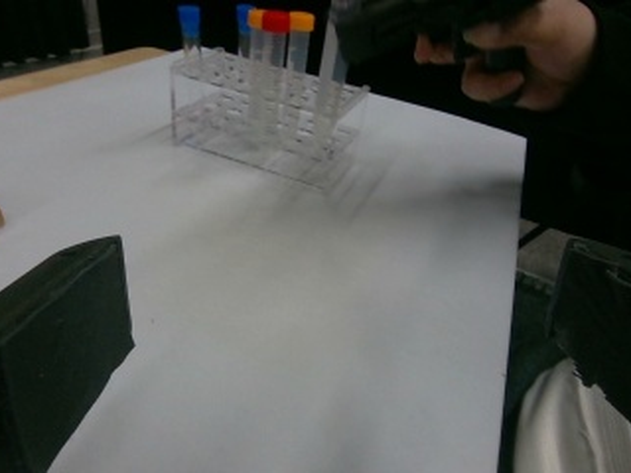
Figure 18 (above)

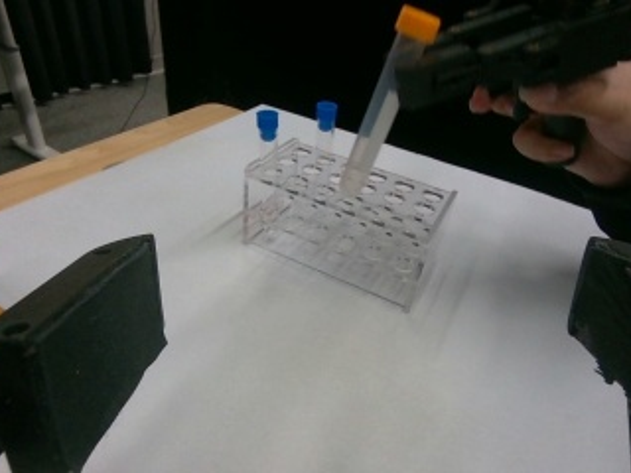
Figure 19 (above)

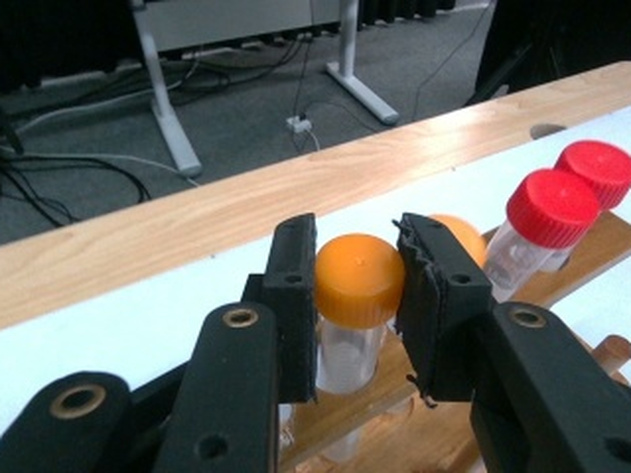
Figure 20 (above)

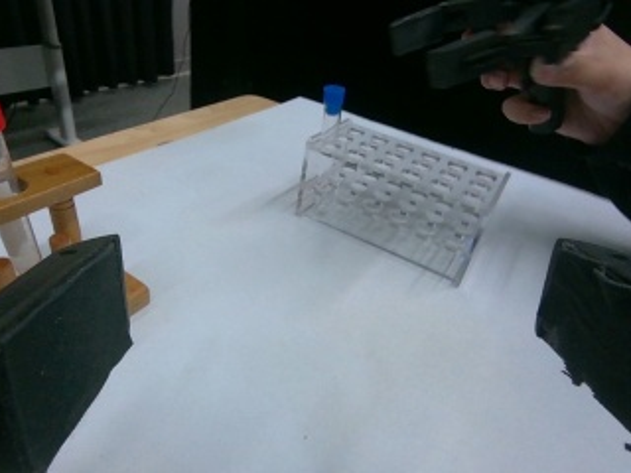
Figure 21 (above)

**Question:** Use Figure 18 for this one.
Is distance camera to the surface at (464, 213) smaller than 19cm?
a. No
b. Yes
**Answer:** a

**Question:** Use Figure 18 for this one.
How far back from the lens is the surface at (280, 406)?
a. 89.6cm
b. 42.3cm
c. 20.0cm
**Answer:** c

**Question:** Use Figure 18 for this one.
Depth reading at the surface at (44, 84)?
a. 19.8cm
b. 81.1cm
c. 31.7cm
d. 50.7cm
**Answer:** d

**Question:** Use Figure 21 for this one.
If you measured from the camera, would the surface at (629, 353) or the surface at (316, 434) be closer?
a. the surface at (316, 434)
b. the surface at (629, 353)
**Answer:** b

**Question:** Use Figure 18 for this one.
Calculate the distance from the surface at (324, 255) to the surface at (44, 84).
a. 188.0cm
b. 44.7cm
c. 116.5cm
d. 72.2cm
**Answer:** b

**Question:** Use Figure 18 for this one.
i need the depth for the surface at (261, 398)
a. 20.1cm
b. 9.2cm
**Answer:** a

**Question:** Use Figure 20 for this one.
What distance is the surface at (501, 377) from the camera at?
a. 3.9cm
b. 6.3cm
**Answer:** b

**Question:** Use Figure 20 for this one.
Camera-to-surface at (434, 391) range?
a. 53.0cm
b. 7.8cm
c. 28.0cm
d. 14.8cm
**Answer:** b

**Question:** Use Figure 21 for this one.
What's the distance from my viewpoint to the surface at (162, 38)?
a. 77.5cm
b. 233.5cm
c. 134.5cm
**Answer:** b

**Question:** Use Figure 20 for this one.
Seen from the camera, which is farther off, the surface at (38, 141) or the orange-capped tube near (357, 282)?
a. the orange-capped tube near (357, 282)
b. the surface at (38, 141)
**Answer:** b

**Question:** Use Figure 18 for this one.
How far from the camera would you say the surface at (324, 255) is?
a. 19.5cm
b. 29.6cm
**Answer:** b

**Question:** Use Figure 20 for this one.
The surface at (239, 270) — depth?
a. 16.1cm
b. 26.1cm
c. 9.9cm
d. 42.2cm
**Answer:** b

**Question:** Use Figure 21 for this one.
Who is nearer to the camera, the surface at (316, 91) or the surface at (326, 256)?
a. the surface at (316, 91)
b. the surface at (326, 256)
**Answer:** b

